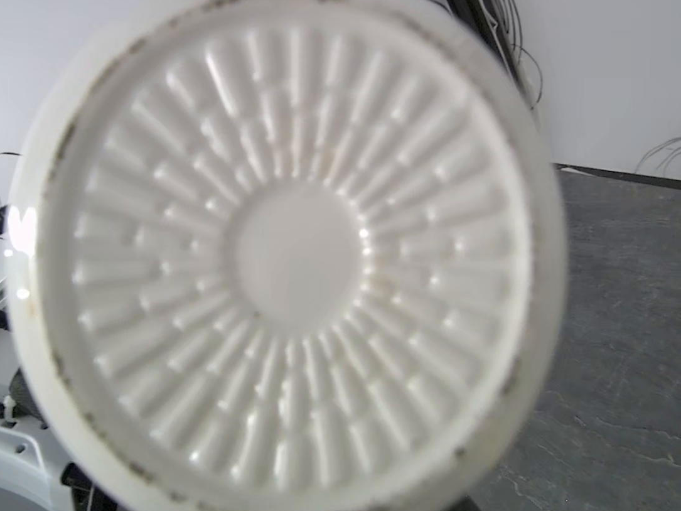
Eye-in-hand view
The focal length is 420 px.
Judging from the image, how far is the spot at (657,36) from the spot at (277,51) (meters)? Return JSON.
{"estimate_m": 0.612}
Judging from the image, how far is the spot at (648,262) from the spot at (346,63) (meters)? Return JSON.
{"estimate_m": 0.537}
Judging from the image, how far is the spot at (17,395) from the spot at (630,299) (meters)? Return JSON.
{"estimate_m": 0.552}
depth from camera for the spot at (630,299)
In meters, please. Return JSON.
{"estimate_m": 0.460}
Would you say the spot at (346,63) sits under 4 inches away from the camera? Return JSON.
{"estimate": true}
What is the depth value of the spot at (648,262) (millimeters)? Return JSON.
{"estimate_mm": 481}
